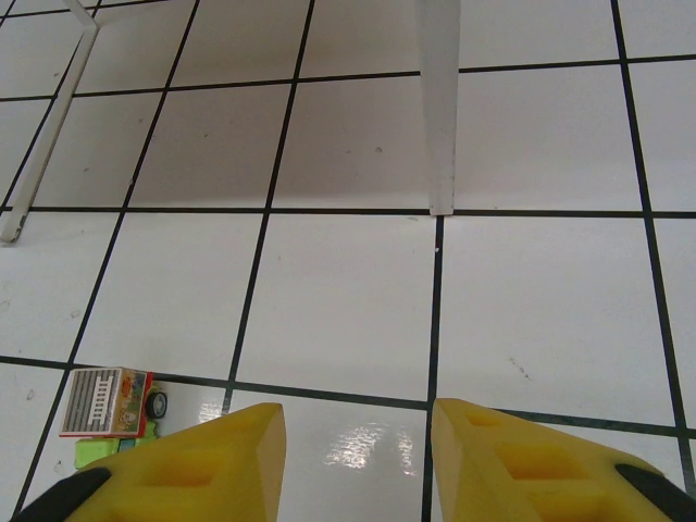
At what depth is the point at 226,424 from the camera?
0.256 ft

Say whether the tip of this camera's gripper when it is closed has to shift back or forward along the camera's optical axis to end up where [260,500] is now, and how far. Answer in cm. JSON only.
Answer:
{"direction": "back", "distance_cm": 2.1}

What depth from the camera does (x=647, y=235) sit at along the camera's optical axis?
0.672 feet

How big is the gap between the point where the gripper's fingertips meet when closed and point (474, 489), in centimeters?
3.4

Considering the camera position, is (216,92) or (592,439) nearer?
(592,439)

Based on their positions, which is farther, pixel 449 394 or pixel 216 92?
pixel 216 92

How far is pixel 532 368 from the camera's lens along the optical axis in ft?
0.631

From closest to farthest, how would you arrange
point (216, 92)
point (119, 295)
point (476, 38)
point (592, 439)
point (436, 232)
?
point (592, 439), point (436, 232), point (119, 295), point (476, 38), point (216, 92)

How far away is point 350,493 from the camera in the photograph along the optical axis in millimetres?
187

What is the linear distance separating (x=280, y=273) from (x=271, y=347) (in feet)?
0.134

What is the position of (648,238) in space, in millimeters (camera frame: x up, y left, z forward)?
(13, -144, 204)

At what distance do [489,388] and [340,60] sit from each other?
22.7 cm

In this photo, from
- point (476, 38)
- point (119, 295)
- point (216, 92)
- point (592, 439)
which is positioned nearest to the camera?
point (592, 439)

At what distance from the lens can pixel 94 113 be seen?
31.8 cm

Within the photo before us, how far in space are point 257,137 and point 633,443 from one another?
10.07 inches

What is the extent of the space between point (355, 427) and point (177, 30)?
324mm

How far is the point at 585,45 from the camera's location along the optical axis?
0.255 m

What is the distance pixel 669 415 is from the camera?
0.574ft

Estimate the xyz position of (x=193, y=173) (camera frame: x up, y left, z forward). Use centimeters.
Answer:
(5.9, 10.0, 27.6)

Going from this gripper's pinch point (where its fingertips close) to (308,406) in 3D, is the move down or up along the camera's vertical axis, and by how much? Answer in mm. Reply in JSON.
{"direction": "down", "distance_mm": 33}

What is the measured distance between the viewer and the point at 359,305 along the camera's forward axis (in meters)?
0.220

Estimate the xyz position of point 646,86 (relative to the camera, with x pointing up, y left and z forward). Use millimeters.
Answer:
(99, -166, 236)

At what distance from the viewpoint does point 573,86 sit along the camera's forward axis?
245 mm

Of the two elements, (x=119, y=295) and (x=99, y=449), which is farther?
(x=119, y=295)

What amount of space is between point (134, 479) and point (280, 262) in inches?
7.08

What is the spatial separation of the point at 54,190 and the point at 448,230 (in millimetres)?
267

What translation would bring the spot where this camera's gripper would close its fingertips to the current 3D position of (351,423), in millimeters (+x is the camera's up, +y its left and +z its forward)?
(-39, 0, 105)
